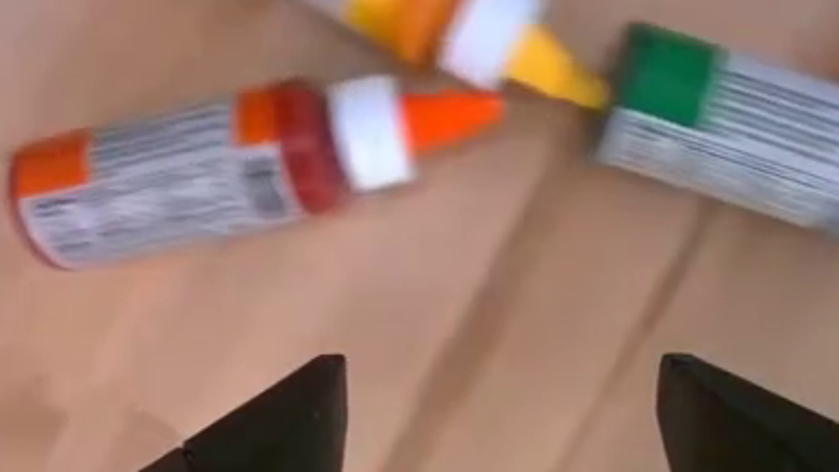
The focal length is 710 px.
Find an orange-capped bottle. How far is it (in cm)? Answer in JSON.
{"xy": [224, 168], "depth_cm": 16.5}
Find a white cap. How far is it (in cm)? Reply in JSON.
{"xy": [501, 7], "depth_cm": 16.5}
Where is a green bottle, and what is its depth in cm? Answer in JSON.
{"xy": [731, 127], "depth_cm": 15.9}
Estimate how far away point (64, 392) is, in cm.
20.3
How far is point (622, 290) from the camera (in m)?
0.20
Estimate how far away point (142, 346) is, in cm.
20.1
